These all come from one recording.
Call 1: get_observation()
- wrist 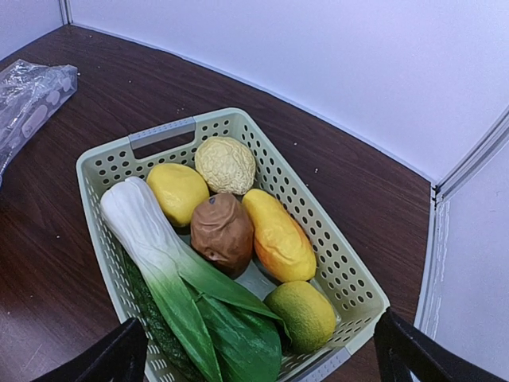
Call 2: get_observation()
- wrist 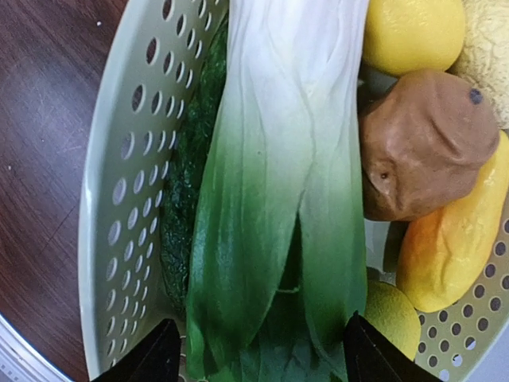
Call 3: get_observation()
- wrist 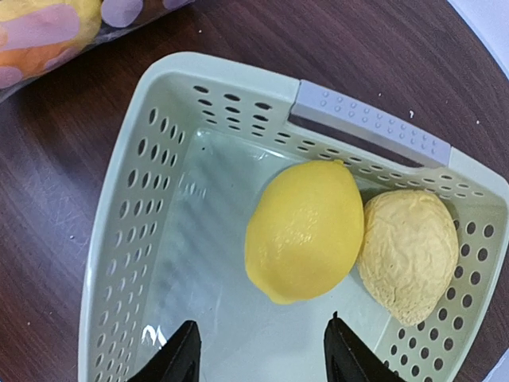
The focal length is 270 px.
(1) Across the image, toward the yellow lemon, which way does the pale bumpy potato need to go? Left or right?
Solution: left
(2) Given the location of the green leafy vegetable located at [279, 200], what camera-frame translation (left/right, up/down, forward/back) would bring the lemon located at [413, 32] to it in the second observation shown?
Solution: left 61 millimetres, then down 70 millimetres, then back 12 millimetres
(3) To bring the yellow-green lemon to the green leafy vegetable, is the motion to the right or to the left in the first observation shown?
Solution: left
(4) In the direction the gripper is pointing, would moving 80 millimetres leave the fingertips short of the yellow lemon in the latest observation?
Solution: no
